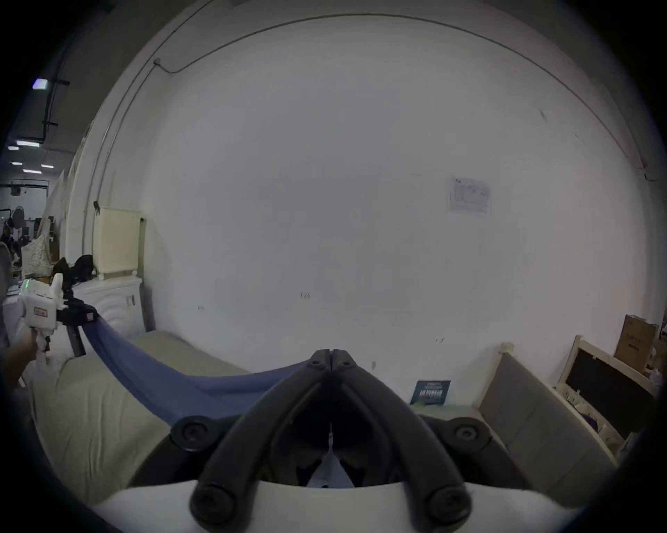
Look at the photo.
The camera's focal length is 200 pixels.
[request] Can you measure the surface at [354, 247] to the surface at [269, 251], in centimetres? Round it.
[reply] 38cm
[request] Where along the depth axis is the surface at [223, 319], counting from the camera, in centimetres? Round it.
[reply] 92cm
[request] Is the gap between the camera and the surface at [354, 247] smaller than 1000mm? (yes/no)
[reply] yes
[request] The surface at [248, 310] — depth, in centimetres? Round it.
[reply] 89cm
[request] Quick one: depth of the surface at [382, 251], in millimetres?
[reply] 760mm
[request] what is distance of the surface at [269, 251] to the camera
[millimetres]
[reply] 853mm
